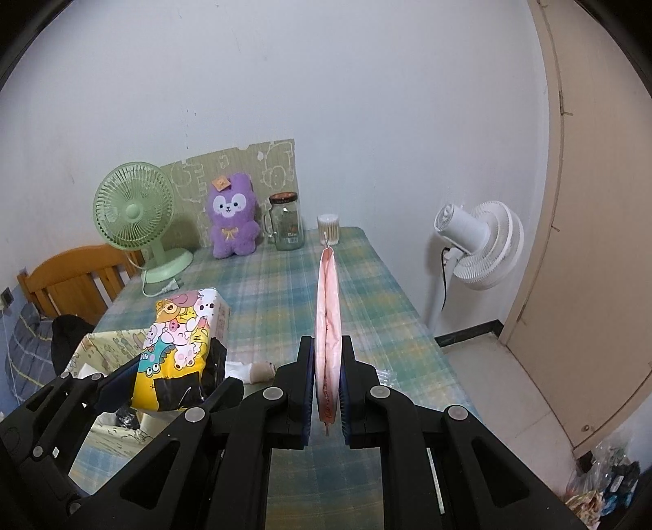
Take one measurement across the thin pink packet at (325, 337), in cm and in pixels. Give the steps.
True span: about 1.1 cm
Edge pixels: (315, 337), (341, 337)
Span in the image = 341 - 315 = 26 px
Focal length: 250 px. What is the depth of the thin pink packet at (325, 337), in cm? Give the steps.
Depth = focal length * true span / span in the image = 250 * 1.1 / 26 = 10.6 cm
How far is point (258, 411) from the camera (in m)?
0.069
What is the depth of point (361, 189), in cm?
70.7
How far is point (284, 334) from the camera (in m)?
0.393
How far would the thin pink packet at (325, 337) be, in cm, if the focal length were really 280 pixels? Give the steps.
Depth = focal length * true span / span in the image = 280 * 1.1 / 26 = 11.8 cm
